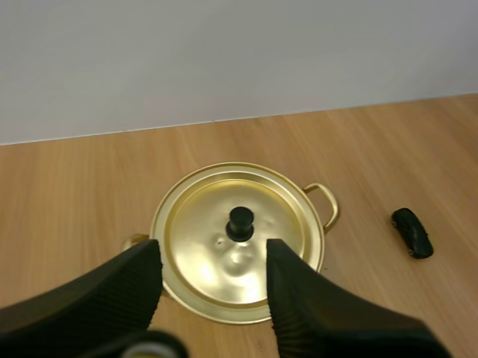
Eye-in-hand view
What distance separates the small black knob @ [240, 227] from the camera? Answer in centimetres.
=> 26.4
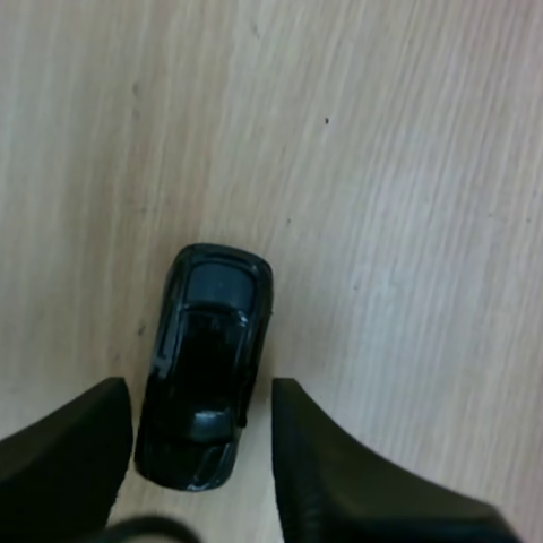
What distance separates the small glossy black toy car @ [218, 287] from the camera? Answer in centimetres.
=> 10.8
